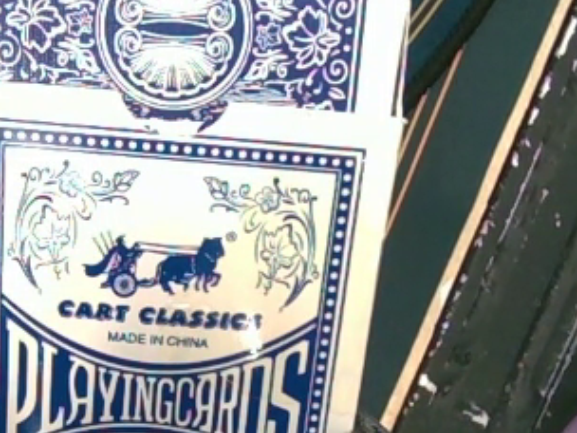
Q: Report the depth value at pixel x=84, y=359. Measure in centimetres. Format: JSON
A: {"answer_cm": 11.8}
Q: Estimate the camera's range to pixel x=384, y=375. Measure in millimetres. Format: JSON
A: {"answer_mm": 389}
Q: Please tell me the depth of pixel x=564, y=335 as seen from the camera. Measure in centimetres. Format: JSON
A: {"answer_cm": 39.6}
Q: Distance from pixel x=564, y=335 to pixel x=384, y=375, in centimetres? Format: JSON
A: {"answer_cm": 8.7}
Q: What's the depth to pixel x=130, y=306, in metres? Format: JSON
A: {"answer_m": 0.118}
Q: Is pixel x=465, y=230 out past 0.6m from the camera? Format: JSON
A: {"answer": false}
